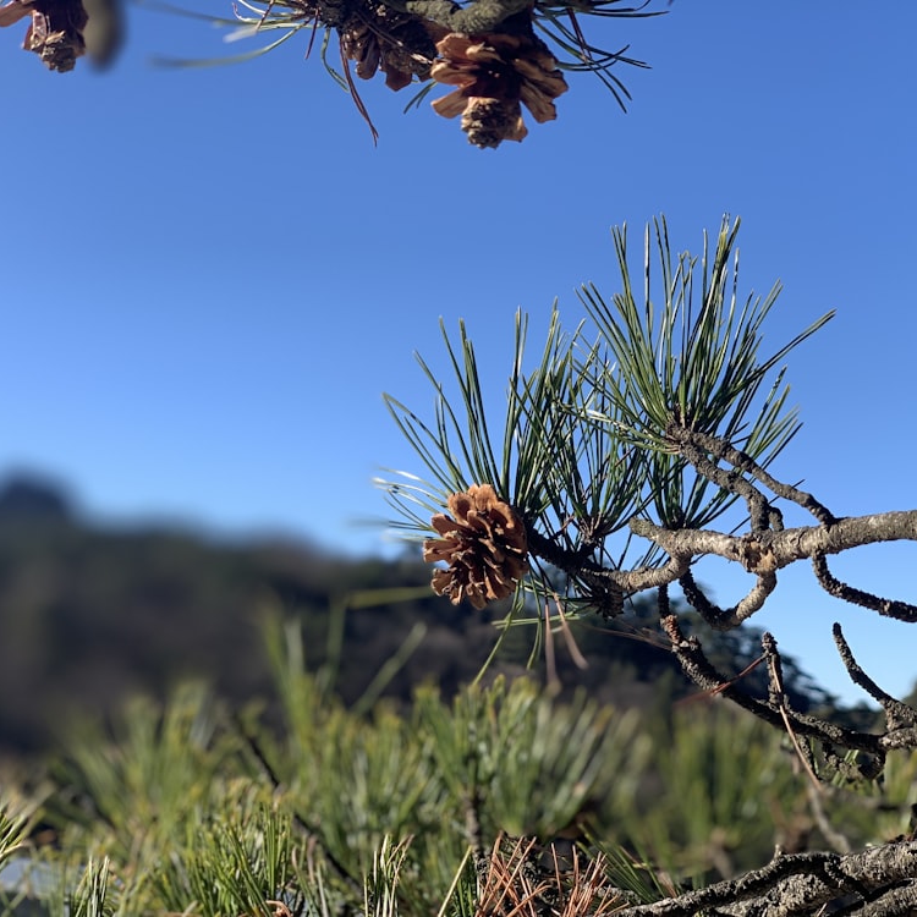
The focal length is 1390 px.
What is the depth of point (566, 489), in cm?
54.9
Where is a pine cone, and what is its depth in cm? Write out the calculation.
Location: (497, 83)
Edges: (429, 73), (563, 93)
Size in pixels = √((563 - 429)² + (93 - 73)²) = 135 px
Physical size ≈ 5.0 cm
Depth = focal length · physical size / size in pixels = 1390 · 5.0 / 135 = 51.5 cm
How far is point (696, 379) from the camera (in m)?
0.521
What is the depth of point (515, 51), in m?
0.515
